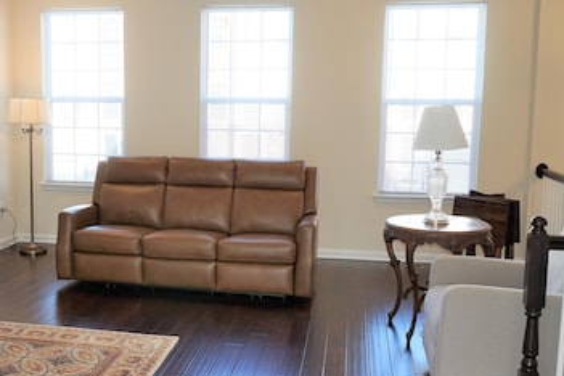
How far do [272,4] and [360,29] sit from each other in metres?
0.85

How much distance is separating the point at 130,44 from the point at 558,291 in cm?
457

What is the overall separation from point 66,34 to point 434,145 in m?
4.00

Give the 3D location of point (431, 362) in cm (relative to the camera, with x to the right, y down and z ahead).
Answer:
(75, 89, 344)

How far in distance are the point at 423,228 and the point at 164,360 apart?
1.73 m

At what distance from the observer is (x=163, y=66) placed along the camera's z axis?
251 inches

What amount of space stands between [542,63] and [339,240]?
2332 millimetres

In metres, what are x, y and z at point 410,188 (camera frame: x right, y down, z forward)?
(1.18, 0.01, 6.34)

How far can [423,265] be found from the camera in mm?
5614

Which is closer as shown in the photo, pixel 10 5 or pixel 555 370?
pixel 555 370

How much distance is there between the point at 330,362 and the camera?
12.5ft

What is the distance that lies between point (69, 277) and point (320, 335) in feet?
6.75

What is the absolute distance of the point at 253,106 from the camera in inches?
252

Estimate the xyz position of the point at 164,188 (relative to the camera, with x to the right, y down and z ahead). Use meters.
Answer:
(-1.00, 0.01, 5.53)

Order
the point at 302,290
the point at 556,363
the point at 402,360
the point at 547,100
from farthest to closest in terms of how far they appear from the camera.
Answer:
the point at 547,100 → the point at 302,290 → the point at 402,360 → the point at 556,363

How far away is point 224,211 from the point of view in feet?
17.6

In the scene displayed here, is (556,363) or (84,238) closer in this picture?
(556,363)

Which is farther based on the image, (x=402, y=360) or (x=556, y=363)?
(x=402, y=360)

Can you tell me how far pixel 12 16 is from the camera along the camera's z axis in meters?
6.46

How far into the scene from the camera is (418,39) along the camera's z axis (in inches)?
243

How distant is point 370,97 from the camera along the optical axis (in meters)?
6.23

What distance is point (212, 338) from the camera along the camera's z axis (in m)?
4.11

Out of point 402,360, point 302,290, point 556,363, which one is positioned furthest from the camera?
point 302,290
